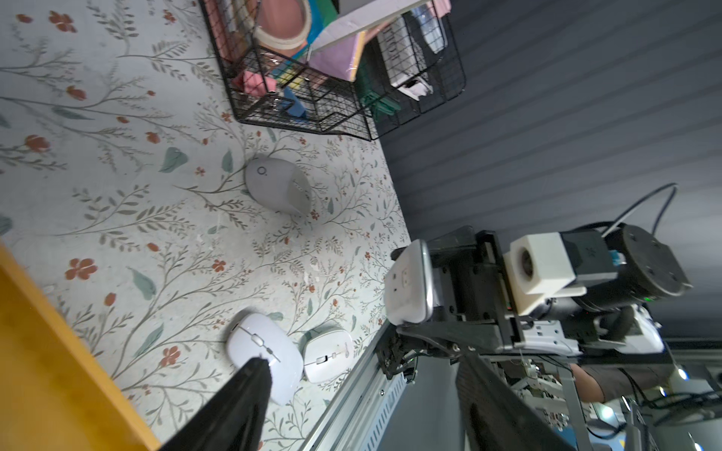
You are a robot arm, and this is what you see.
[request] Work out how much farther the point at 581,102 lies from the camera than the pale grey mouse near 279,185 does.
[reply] 241 millimeters.
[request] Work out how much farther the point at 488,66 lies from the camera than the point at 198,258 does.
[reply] 377 millimeters.
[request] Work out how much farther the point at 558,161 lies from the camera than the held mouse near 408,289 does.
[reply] 418 millimeters.
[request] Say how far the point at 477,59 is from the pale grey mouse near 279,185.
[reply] 619 millimeters.
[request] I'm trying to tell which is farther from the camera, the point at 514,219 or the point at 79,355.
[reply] The point at 514,219.
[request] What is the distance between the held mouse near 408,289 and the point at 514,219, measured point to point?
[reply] 621 millimeters.
